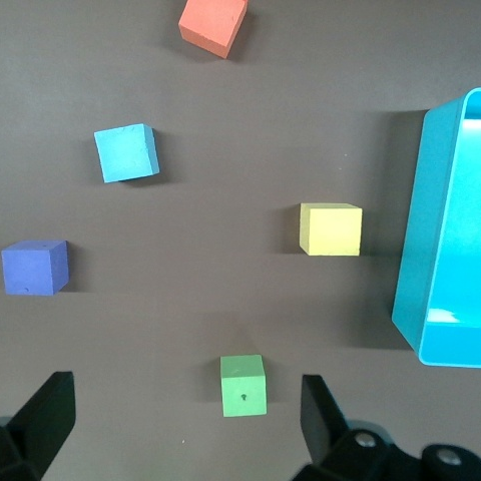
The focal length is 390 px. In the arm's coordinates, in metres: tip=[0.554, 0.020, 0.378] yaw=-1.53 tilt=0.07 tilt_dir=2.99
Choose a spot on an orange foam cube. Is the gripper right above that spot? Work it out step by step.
Orange foam cube: pixel (210, 22)
Going straight down, the gripper lands at: (209, 234)
Offset right in the image ≈ 0.007 m
Offset up in the image ≈ 0.253 m
Image right, in the arm's axes = (cos(yaw), sin(yaw)) = (cos(-1.53), sin(-1.53)) = (0.041, -0.999)
Image up, in the arm's axes = (-sin(yaw), cos(yaw)) = (0.999, 0.041)
Move = offset right × image right + offset up × image up = 0.007 × (0.041, -0.999) + 0.253 × (0.999, 0.041) = (0.253, 0.003) m
Target = tip + move = (0.554, 0.020) + (0.253, 0.003) = (0.807, 0.023) m
Distance to move = √(0.253² + 0.003²) = 0.253 m
Lined up (within 0.02 m)? 0.253 ≥ 0.02, so no
